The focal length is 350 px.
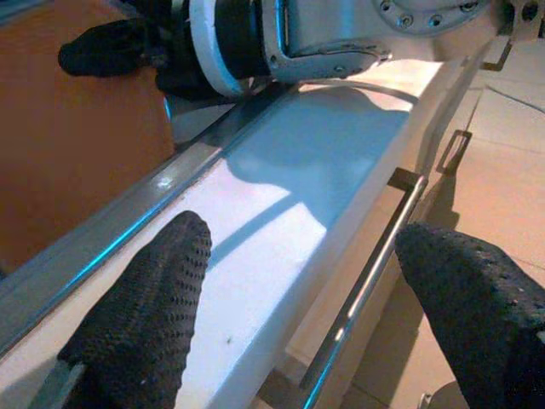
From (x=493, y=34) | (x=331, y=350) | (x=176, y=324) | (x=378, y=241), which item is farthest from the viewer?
(x=378, y=241)

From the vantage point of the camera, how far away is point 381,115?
8.03 inches

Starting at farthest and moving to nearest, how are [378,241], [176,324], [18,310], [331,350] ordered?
1. [378,241]
2. [331,350]
3. [18,310]
4. [176,324]

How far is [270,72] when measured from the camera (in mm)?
191

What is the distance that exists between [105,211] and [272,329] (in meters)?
0.10

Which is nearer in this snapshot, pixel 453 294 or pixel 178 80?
pixel 453 294

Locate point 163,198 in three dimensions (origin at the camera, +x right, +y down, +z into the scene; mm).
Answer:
(-52, -4, 162)

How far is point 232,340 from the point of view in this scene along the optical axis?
0.12 metres

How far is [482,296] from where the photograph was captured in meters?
0.07

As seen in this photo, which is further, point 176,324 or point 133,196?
point 133,196

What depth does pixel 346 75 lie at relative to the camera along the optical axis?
18.7cm

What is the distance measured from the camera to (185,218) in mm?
94

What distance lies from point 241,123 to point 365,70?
0.07 meters

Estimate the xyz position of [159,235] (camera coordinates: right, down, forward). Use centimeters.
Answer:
(-2.8, 0.7, 8.5)

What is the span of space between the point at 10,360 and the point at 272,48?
0.17 m

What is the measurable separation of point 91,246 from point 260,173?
84mm

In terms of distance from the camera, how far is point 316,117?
207 mm

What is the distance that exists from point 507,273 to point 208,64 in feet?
0.55

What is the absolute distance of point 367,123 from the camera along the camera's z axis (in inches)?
7.86

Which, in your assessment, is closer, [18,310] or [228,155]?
[18,310]

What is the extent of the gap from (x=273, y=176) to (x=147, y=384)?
12.3 cm

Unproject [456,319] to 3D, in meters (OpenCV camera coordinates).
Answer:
(0.040, 0.025, 0.075)

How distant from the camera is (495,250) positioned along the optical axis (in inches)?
2.89
